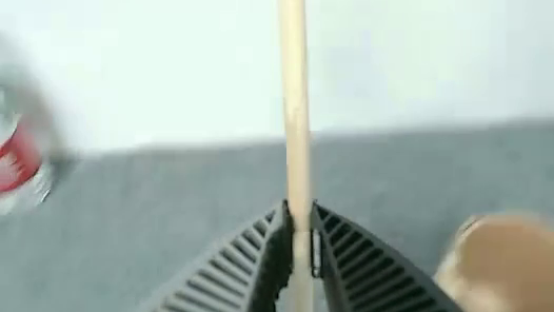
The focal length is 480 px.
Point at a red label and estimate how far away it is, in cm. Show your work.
Pixel: (19, 156)
Opposite edges: (20, 122), (20, 184)
Apparent span = 184 - 122 = 62 px
True span ~ 5.8 cm
Depth = focal length * true span / apparent span = 480 * 5.8 / 62 = 44.9 cm
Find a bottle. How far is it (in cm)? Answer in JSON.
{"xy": [26, 175], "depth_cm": 45.7}
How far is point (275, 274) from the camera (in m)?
0.110
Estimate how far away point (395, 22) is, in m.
0.443
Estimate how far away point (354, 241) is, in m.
0.110
